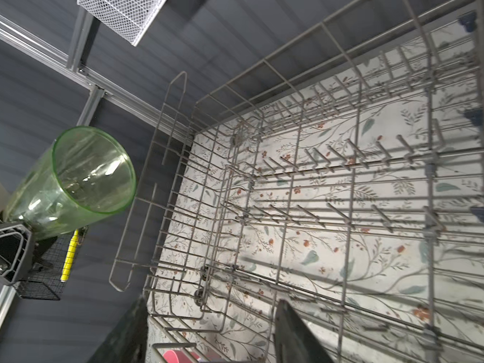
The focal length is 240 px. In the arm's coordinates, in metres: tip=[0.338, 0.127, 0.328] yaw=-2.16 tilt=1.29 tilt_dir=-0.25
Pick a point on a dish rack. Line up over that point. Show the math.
Dish rack: pixel (337, 202)
Where the gripper would land: (430, 357)
Error right in the picture ≈ -0.045 m
Error up in the picture ≈ 0.201 m
Picture right, in the arm's axes = (cos(yaw), sin(yaw)) = (cos(-2.16), sin(-2.16)) = (-0.556, -0.831)
Picture up, in the arm's axes = (-sin(yaw), cos(yaw)) = (0.831, -0.556)
Move = error right * picture right + error up * picture up = -0.045 * (-0.556, -0.831) + 0.201 * (0.831, -0.556) = (0.192, -0.074) m
Goal = tip + move = (0.338, 0.127) + (0.192, -0.074) = (0.530, 0.053) m
Distance to move = sqrt(0.192^2 + (-0.074)^2) = 0.206 m
Already lined up (within 0.02 m)? 0.206 >= 0.02, so no
